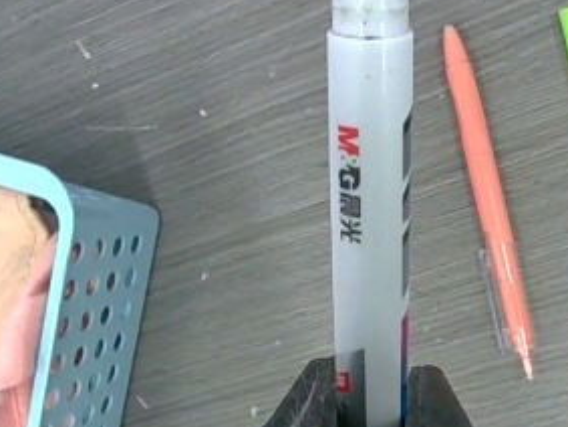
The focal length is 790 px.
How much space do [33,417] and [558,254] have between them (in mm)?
212

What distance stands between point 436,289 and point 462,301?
0.012 metres

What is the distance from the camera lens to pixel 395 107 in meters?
0.099

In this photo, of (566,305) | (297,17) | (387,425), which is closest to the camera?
(387,425)

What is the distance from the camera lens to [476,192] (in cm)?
31.3

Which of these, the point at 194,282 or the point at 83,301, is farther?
the point at 194,282

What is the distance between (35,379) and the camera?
295 mm

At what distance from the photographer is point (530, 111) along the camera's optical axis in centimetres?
31.3

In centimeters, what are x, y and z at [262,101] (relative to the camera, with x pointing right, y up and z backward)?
(-0.8, 4.8, -35.3)

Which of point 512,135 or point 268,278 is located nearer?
point 512,135

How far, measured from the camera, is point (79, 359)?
0.326 meters

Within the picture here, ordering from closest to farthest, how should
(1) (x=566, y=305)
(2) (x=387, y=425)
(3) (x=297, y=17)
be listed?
(2) (x=387, y=425) < (1) (x=566, y=305) < (3) (x=297, y=17)

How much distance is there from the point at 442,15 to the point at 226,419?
0.201 metres

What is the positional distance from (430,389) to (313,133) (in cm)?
23.2

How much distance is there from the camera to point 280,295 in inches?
13.83

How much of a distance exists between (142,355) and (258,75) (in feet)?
0.460

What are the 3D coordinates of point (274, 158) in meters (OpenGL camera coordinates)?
(-0.003, 0.024, -0.351)

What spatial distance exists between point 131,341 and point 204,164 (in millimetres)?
87

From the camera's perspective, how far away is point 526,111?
31.3cm

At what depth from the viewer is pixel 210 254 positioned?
363mm

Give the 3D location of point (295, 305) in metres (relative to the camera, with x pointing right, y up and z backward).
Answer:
(0.005, -0.041, -0.349)

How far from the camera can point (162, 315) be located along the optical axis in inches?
14.65

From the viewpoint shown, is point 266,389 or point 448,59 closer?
point 448,59
